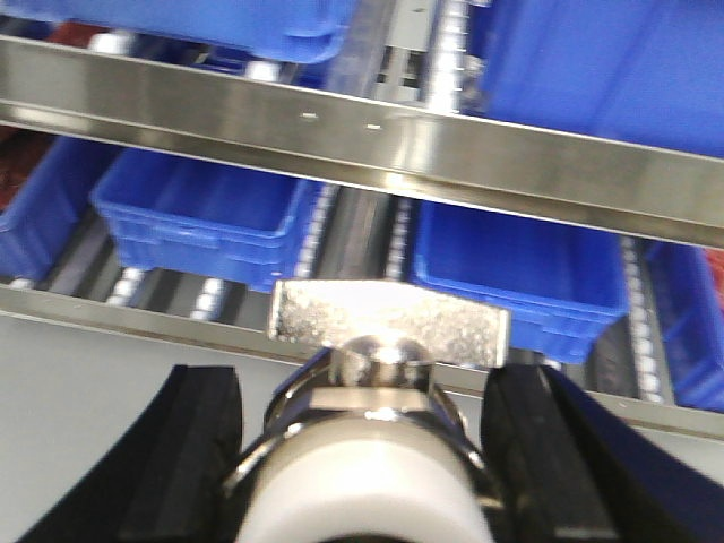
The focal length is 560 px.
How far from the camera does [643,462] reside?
0.081 metres

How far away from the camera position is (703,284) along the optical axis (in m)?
0.950

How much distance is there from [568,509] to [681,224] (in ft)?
1.632

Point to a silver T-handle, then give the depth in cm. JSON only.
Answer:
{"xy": [376, 464], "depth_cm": 8.9}

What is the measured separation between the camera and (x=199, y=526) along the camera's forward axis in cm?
7.8

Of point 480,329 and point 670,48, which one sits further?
point 670,48

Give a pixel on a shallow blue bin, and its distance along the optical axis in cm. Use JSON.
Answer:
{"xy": [520, 266], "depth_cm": 101.0}

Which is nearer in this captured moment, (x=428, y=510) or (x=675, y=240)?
(x=428, y=510)

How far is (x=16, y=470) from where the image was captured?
101.5 centimetres

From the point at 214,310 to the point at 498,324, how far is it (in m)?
1.024

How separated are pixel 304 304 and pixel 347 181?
17.09 inches

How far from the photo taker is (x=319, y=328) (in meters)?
0.100

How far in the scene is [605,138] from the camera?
0.473 metres

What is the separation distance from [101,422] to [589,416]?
47.65 inches

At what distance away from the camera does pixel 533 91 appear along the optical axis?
1.494 feet

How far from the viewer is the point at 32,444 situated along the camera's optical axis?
41.03 inches

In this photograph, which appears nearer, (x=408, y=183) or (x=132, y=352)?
(x=408, y=183)

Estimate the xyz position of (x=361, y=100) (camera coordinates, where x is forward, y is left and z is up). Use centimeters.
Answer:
(47.3, 0.1, 13.1)

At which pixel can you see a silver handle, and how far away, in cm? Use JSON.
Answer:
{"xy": [387, 322], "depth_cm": 9.9}

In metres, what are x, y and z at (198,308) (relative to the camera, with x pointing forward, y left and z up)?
(1.072, 0.314, -0.104)
